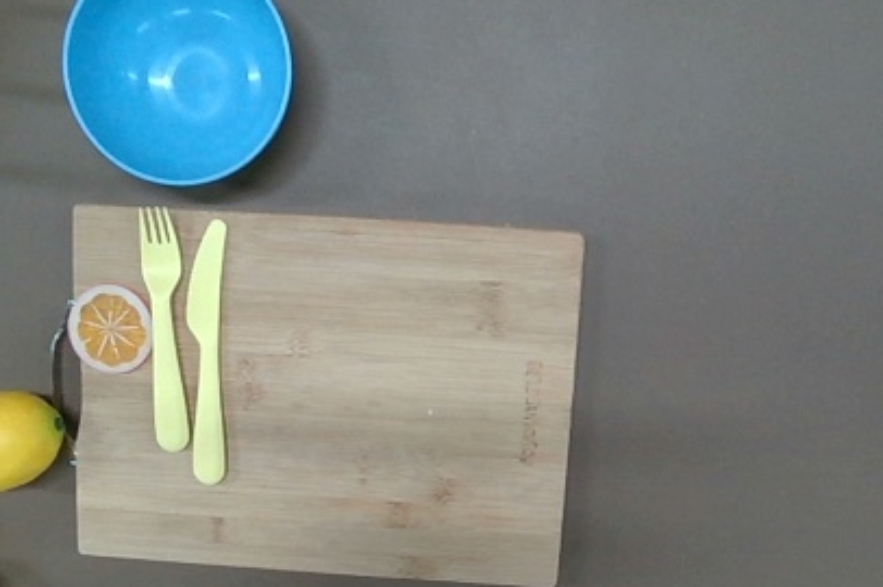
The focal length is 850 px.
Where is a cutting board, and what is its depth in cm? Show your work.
Pixel: (381, 398)
Opposite edges: (81, 378), (571, 411)
Size in the image = √((571 − 81)² + (411 − 378)²) = 491 px
True size ≈ 32.4 cm
Distance from the camera = focal length × true size ÷ size in the image = 850 × 32.4 ÷ 491 = 56.1 cm
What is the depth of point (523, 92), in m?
0.53
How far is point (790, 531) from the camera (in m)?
0.57
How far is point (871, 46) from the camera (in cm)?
52.4
